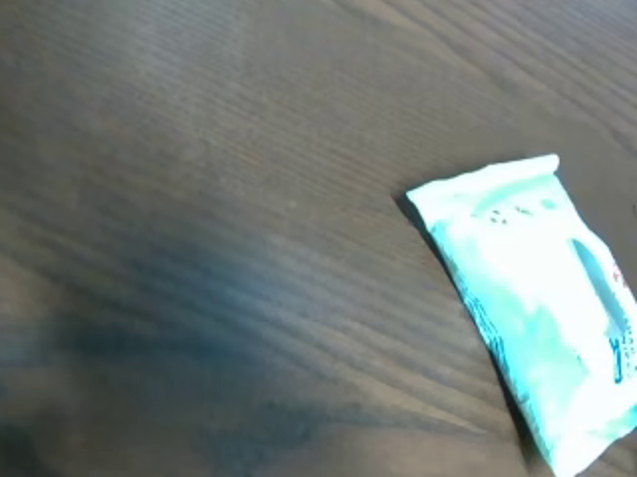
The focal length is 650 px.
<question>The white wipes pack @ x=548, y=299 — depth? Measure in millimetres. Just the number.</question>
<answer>236</answer>
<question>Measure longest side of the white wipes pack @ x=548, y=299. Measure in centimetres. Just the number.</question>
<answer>11.5</answer>
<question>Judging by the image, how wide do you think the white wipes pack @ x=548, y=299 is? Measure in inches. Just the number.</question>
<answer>2.3</answer>
